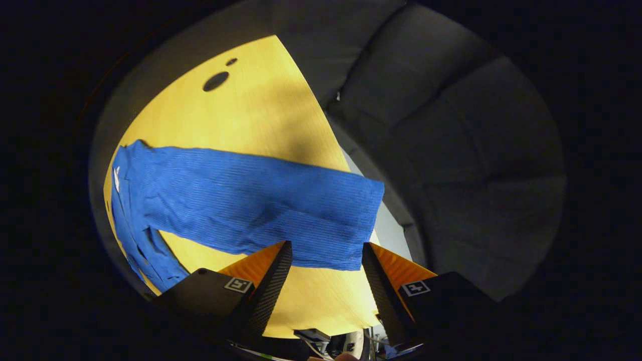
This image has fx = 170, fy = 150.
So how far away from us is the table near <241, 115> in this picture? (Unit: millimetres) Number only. 191
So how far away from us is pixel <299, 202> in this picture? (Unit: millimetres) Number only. 191
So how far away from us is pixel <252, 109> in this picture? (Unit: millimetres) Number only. 192
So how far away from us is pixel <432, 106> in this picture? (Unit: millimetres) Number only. 360
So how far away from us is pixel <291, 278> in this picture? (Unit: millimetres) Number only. 192
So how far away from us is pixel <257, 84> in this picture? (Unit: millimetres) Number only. 192
